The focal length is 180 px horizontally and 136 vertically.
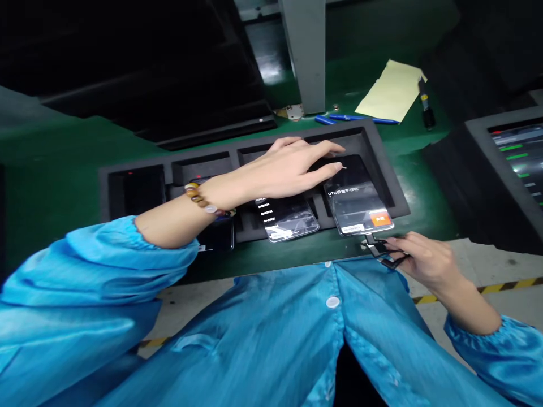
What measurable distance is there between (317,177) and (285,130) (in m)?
0.19

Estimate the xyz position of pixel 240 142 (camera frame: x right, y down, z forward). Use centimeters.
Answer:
(-5.1, -14.0, 32.8)

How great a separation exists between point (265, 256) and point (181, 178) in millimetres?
237

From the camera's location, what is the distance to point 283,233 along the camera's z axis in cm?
25.7

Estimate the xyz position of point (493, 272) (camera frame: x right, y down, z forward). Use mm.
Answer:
(1260, 535, 739)

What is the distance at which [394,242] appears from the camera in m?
0.19

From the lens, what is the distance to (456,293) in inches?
7.33

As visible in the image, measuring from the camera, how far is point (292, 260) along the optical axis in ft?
0.96

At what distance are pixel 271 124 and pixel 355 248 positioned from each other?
0.33 metres

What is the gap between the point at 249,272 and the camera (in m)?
0.31

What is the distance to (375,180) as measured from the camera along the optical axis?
0.24 m

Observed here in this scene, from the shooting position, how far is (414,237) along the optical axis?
18.9cm

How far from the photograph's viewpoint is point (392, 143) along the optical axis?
0.915 ft

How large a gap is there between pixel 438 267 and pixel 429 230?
0.10m

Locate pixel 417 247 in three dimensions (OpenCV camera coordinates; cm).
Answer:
(16.1, 6.7, 16.5)

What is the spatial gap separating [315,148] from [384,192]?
0.439 feet

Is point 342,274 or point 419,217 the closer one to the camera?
point 419,217

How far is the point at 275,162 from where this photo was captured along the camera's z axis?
20.8 cm

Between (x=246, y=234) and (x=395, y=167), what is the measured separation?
11.66 inches
